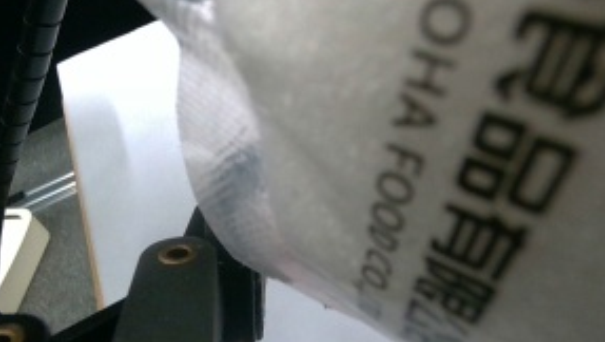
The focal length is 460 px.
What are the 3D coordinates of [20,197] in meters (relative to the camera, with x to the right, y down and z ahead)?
(-0.775, 0.072, 1.237)

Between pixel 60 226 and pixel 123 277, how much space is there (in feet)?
3.453

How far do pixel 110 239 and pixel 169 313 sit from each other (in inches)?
7.87

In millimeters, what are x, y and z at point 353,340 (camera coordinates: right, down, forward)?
(21, 70, 193)

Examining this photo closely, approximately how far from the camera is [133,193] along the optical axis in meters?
0.265

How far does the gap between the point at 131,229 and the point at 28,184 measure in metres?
1.214

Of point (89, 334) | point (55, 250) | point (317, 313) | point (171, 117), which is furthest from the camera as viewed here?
point (55, 250)

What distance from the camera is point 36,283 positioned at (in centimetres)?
105.1

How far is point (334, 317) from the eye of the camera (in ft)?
0.658

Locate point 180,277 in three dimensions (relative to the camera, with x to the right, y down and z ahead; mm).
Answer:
(-20, 18, 77)

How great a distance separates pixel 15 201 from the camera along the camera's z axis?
1224mm

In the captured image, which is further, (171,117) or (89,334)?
(171,117)

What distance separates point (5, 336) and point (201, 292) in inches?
1.11

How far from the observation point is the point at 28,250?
1.054m

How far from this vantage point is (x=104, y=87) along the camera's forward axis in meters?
0.328

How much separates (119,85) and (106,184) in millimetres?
90

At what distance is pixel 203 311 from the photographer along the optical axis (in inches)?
2.72

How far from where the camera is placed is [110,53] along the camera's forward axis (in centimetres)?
35.1

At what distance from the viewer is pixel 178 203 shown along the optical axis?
25.5 cm

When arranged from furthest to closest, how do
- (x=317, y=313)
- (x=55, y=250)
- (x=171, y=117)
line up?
1. (x=55, y=250)
2. (x=171, y=117)
3. (x=317, y=313)

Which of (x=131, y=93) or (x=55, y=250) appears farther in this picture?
(x=55, y=250)
